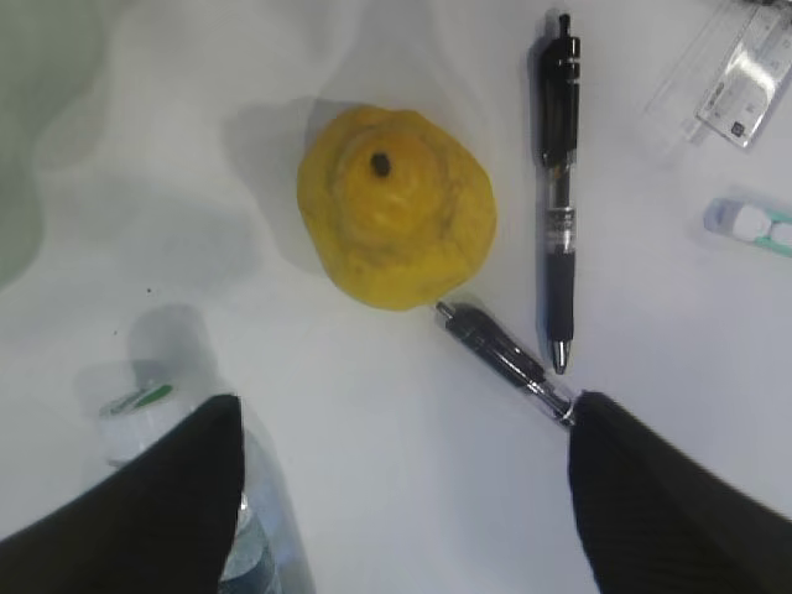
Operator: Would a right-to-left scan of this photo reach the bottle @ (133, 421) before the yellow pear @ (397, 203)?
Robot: no
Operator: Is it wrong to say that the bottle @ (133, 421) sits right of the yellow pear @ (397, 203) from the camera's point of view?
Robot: yes
